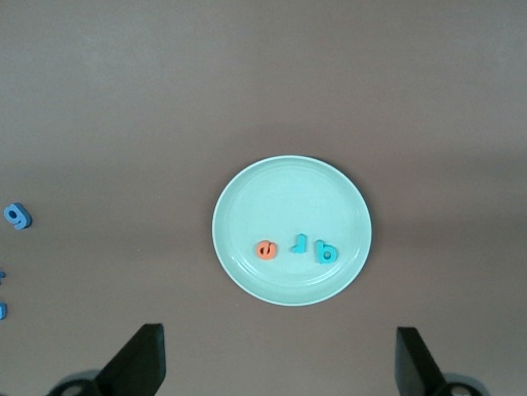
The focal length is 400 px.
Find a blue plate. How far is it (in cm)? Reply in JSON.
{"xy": [292, 221], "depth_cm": 51.3}
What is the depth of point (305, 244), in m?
0.514
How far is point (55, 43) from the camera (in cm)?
47.1
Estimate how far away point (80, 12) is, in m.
0.461
